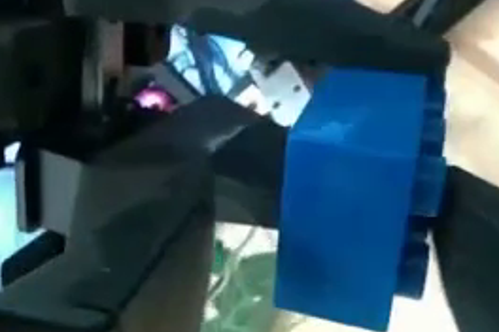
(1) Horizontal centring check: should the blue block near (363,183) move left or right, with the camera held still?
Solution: Left
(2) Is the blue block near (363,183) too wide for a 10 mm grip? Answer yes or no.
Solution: Yes
